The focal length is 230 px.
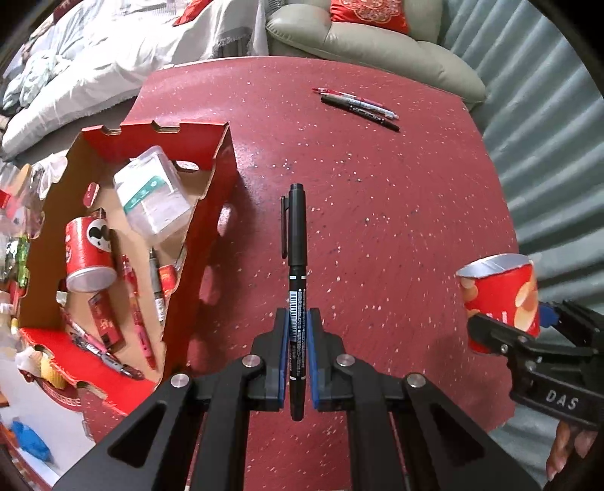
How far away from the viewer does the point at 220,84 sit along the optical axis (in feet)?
1.026

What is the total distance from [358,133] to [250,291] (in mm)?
276

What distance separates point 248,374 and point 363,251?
22.3 centimetres

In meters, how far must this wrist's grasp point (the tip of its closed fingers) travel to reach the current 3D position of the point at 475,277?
0.143

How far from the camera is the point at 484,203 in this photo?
312 millimetres

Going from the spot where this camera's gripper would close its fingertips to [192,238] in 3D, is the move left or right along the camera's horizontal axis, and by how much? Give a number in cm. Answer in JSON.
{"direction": "left", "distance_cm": 8.7}

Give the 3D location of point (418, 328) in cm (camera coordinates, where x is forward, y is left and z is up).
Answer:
(25.3, -15.3, -8.8)

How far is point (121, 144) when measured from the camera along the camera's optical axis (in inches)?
8.43

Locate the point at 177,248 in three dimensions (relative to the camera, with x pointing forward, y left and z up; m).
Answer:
(0.243, 0.137, 0.011)

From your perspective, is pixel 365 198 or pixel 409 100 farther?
pixel 409 100

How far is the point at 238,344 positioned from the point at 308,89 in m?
0.404

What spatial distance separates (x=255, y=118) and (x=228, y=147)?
134 mm

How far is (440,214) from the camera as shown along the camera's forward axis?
0.293 metres

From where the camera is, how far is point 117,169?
0.257 metres

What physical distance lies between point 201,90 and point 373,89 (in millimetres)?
322

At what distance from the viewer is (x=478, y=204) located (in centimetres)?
31.0

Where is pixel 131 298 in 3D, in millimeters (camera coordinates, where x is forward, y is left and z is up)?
(219, 193, -47)

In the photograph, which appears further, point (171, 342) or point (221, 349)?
point (221, 349)

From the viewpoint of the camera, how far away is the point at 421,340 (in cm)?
25.0

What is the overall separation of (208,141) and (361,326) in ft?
0.866

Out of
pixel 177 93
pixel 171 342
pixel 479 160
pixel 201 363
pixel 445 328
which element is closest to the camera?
pixel 171 342

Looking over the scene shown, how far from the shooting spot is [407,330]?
0.251m

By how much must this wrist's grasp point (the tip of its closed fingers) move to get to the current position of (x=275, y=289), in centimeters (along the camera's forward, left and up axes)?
(11.8, 2.2, 0.0)

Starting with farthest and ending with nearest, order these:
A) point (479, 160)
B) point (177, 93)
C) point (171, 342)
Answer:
point (479, 160)
point (177, 93)
point (171, 342)

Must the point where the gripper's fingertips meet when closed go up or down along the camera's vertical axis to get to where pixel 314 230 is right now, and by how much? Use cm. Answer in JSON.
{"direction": "up", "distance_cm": 6.7}

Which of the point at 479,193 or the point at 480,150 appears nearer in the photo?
the point at 479,193

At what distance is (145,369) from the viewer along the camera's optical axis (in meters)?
0.207
